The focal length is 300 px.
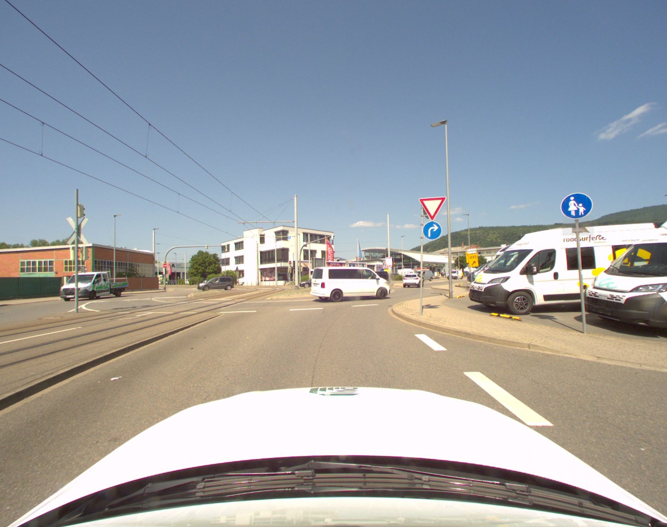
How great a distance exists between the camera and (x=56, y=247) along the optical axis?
3428cm

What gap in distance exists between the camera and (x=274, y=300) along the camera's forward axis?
781 inches

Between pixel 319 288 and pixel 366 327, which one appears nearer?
pixel 366 327

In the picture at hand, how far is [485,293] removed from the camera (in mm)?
9573

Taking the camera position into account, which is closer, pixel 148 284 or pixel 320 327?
pixel 320 327

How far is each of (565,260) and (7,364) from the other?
15341 mm

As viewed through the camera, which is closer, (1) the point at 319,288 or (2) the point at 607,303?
(2) the point at 607,303

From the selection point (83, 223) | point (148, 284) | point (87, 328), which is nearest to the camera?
point (87, 328)

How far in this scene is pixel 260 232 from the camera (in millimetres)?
62809

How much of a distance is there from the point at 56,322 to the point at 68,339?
473 cm

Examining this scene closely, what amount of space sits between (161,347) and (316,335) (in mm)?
3575

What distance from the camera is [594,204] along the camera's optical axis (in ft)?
22.1

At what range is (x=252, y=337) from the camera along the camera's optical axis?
7.37 m

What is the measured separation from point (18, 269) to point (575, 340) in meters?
50.4

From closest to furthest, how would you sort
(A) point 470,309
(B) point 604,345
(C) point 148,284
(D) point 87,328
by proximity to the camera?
(B) point 604,345
(D) point 87,328
(A) point 470,309
(C) point 148,284

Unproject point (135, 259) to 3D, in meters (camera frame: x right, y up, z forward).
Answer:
(-28.50, 0.55, 42.49)

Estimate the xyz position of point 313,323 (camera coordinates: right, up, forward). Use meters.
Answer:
(-0.65, -1.88, 9.26)

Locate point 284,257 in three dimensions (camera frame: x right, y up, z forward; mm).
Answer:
(-9687, 990, 57778)

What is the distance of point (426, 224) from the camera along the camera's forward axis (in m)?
9.78

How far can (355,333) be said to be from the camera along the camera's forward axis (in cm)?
770

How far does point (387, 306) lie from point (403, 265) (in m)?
49.1

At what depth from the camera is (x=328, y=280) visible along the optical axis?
53.5 ft

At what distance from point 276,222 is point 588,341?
94.2 ft
